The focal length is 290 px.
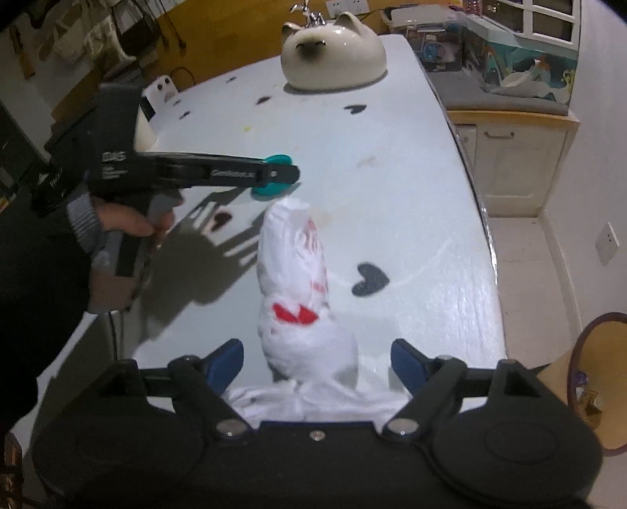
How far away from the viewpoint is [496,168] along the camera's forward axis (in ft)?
2.703

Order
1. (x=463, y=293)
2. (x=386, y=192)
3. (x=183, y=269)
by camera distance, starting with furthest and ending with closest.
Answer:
(x=183, y=269) → (x=386, y=192) → (x=463, y=293)

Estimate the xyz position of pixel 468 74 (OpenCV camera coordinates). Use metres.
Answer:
(0.495, -0.658, 0.713)

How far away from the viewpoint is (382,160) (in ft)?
0.893

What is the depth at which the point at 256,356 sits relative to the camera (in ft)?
0.660

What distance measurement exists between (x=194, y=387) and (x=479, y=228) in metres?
0.217

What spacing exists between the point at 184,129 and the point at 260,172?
42.2 cm

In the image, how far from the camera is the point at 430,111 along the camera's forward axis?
0.300 m

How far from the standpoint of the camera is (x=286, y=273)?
0.133m

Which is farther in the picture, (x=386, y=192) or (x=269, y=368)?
(x=386, y=192)

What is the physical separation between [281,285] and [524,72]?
36.66 inches

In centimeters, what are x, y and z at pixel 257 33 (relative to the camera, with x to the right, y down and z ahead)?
(-28.5, -108.2, 97.2)

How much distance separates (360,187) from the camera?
0.259 metres

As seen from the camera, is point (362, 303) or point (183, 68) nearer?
point (362, 303)

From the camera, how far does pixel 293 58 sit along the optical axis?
364 mm

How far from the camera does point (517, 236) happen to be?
97.3cm

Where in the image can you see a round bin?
(599,376)

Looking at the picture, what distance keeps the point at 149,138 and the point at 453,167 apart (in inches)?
23.12
